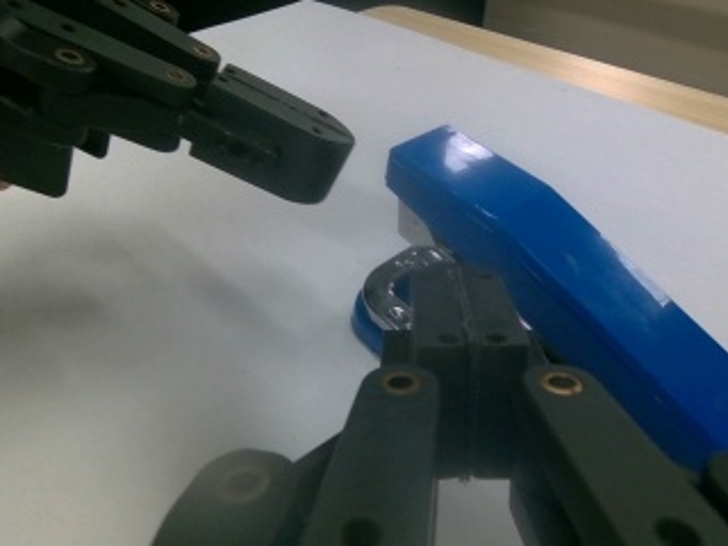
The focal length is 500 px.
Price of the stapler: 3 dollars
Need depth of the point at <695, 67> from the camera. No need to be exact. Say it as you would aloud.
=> One hundred ten centimetres
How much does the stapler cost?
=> The stapler costs 3 dollars.
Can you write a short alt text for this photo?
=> Two dark robot grippers near a blue stapler on a white table.
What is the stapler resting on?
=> A white tabletop
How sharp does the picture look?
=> The picture is somewhat soft and grainy, without crisp fine detail.
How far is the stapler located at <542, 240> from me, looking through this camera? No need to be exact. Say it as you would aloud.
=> Eleven centimetres
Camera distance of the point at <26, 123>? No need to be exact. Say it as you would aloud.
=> Twelve centimetres
